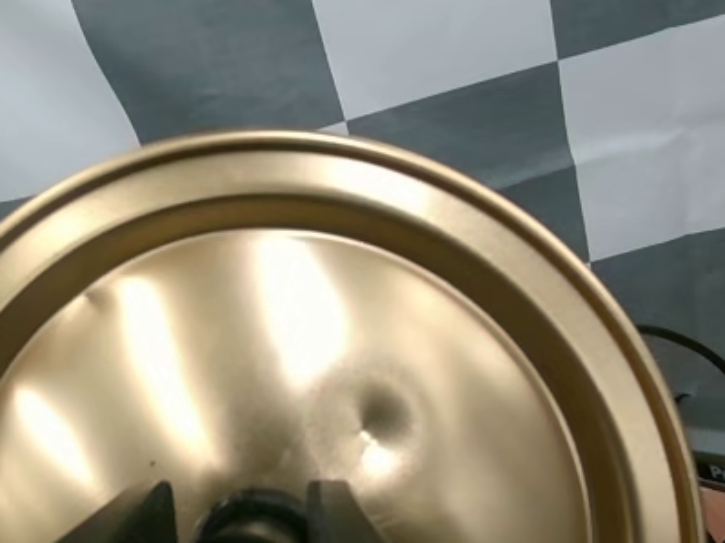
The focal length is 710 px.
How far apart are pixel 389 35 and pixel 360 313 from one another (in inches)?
15.74

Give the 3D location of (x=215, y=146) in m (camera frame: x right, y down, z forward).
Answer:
(-0.032, -0.027, 0.155)

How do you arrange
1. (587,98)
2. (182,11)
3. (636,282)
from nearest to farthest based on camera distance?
(182,11), (587,98), (636,282)

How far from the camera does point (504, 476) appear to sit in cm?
15.1

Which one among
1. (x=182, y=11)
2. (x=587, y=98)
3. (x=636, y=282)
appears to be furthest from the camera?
(x=636, y=282)

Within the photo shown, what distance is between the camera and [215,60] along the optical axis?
509 millimetres

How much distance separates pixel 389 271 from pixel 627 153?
447mm

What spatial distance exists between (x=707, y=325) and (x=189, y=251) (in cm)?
54.6

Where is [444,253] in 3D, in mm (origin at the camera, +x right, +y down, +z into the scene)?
(17, -4, 154)

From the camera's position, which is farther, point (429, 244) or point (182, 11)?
point (182, 11)

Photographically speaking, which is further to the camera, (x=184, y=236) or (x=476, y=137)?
(x=476, y=137)

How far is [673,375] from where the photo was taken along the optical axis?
1.997 ft

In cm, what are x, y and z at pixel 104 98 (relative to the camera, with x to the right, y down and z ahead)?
(-18.8, -12.5, 51.2)

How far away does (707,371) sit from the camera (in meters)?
0.610

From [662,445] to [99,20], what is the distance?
1.562 feet

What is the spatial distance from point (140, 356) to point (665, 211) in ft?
1.652

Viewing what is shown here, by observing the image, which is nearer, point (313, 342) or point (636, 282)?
point (313, 342)

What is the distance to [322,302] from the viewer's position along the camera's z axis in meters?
0.155

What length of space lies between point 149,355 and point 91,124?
416mm

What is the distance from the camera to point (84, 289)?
15.5cm

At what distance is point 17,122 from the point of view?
1.688ft

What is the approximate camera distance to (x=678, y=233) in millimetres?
570

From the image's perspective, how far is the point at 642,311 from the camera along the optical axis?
588 mm
